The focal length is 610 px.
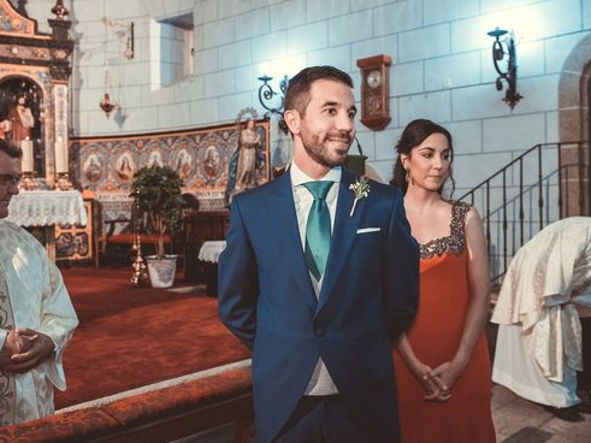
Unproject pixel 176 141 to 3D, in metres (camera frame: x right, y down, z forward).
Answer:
(-1.96, -1.32, 10.15)

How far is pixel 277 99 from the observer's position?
8.99m

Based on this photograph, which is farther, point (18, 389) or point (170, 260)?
point (170, 260)

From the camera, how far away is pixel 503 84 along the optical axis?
6.50 m

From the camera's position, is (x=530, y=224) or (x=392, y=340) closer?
(x=392, y=340)

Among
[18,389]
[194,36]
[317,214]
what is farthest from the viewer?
[194,36]

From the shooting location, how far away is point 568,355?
13.2 ft

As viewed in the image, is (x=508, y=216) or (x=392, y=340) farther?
(x=508, y=216)

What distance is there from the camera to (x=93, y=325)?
17.2ft

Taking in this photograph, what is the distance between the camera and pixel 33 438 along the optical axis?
116 cm

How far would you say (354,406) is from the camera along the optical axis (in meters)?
1.29

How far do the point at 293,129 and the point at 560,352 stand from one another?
3285mm

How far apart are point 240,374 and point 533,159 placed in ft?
18.2

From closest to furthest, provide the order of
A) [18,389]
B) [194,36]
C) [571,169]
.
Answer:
[18,389], [571,169], [194,36]

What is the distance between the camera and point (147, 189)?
7210 mm

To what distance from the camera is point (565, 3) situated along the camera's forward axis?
606 centimetres

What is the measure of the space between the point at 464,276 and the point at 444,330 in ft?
0.66

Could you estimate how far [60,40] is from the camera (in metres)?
9.95

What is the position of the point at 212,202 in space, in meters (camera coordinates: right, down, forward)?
(-1.30, -0.29, 9.65)

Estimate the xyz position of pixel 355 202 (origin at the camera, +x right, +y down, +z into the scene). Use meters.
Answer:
(0.14, -0.04, 1.37)

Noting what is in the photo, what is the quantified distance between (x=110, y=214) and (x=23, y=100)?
7.49ft

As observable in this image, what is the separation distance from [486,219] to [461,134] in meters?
1.07

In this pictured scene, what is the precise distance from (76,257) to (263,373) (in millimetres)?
9057
